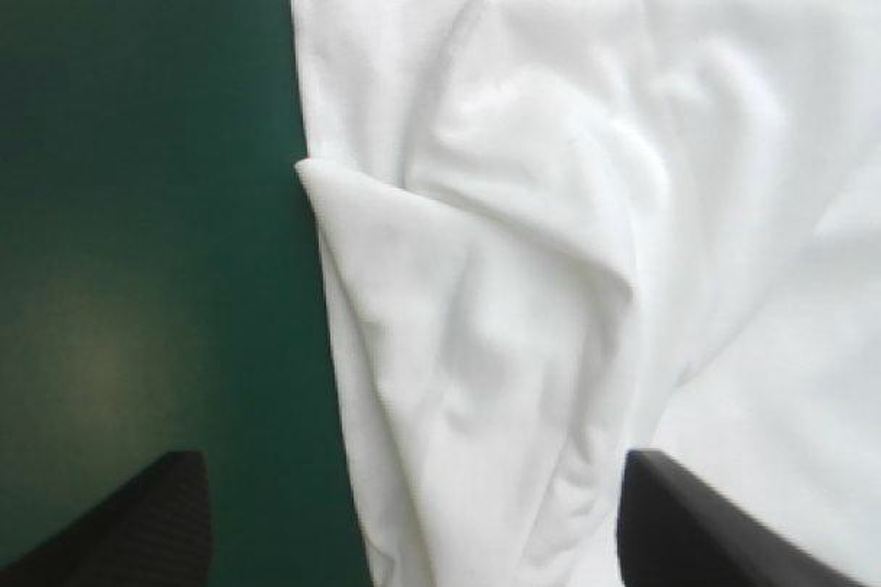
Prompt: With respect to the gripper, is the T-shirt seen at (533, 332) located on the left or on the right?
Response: right

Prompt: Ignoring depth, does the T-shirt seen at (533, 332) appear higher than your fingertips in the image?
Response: yes

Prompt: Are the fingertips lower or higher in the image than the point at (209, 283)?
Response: lower

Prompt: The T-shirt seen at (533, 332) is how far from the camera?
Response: 252 millimeters

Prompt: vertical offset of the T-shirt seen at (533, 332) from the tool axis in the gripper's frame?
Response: down: 24 millimeters

